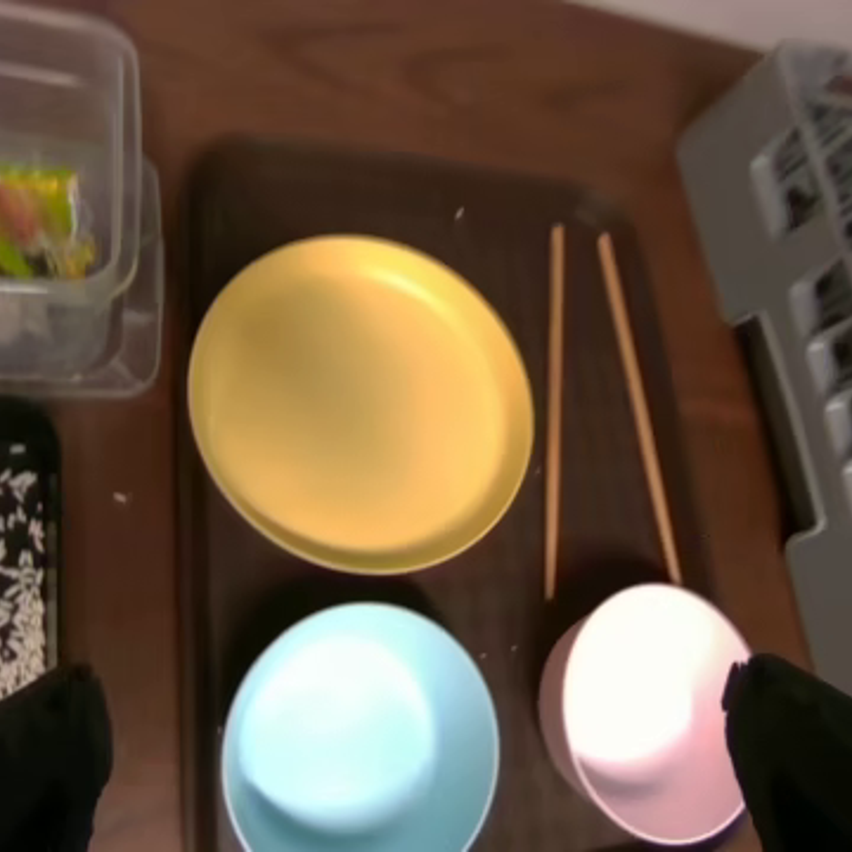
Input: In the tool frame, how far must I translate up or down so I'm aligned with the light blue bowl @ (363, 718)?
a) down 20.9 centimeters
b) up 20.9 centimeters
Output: a) down 20.9 centimeters
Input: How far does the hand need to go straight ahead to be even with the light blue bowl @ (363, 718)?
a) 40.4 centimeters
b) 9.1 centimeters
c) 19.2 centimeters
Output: c) 19.2 centimeters
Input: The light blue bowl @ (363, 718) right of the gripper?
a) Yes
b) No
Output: b) No
